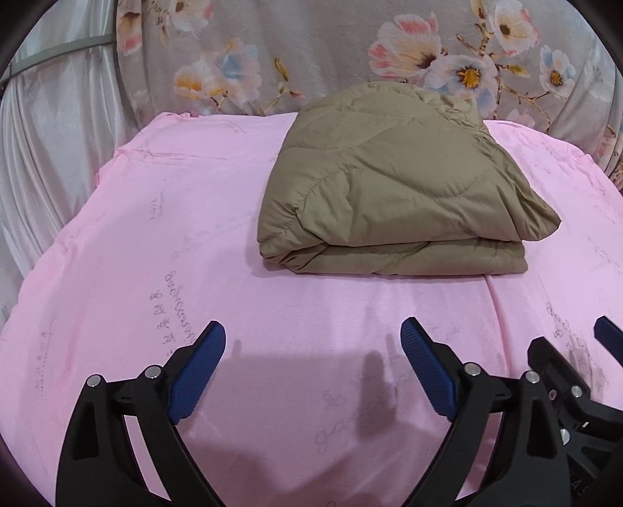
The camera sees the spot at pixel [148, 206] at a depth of 30 centimeters.
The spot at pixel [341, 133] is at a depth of 19 centimeters.
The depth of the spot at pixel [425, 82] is 42 centimeters.
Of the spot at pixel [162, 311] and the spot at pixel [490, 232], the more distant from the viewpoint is the spot at pixel [162, 311].
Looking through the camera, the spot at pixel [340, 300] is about 16 centimeters away.
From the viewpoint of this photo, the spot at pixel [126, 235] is 26 centimeters away.
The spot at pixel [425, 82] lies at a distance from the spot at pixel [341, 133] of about 46 centimeters.
